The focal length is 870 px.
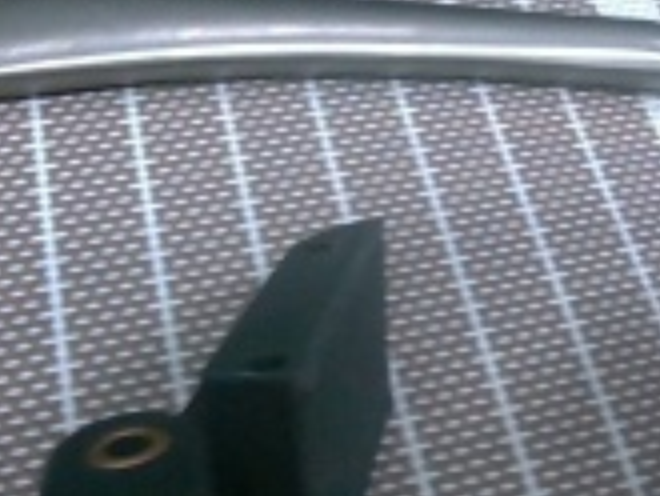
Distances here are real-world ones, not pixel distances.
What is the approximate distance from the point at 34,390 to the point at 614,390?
0.07 meters

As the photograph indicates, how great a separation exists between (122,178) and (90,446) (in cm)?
6.4

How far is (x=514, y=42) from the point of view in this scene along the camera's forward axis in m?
0.14

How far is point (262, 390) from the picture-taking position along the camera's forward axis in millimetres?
70

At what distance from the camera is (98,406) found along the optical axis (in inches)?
4.43

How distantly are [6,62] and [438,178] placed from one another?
64 mm

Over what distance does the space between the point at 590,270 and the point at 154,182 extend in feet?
0.20

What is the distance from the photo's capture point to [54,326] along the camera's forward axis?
0.12m

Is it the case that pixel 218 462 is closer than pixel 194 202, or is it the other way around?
pixel 218 462

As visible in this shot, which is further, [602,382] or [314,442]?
[602,382]

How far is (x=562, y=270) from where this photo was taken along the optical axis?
0.12 m

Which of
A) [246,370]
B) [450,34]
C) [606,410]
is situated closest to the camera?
[246,370]

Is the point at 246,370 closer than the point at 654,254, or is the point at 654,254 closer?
the point at 246,370

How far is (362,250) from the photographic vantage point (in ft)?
0.30

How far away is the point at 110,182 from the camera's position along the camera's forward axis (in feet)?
0.42

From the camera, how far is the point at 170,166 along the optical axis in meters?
0.13

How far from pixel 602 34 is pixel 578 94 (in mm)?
11

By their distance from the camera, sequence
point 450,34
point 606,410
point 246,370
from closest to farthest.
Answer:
point 246,370 → point 606,410 → point 450,34

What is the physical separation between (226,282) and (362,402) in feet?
0.13

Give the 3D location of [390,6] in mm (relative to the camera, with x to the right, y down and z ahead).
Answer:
(10, -38, 139)

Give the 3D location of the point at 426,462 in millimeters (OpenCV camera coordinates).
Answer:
(12, 26, 107)

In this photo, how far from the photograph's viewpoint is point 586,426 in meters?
0.11

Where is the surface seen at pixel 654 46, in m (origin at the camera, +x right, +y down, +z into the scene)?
(0.052, -0.033, 0.134)
